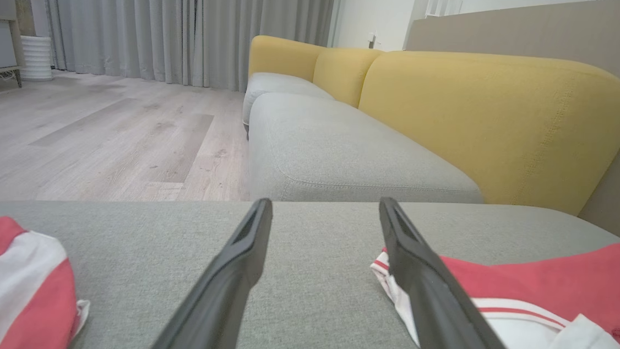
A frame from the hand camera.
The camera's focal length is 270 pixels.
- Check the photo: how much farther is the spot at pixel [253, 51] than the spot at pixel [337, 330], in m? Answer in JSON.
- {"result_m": 2.39}
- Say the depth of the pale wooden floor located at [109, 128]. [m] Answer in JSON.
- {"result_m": 1.57}
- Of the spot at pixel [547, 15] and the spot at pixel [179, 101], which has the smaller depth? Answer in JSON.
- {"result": "spot at pixel [547, 15]"}
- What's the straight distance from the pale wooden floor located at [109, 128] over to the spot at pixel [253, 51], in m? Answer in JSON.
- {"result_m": 1.48}
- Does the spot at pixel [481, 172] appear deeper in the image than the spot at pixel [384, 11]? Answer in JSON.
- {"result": false}
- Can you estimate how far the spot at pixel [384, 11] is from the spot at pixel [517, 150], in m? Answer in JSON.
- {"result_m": 1.83}
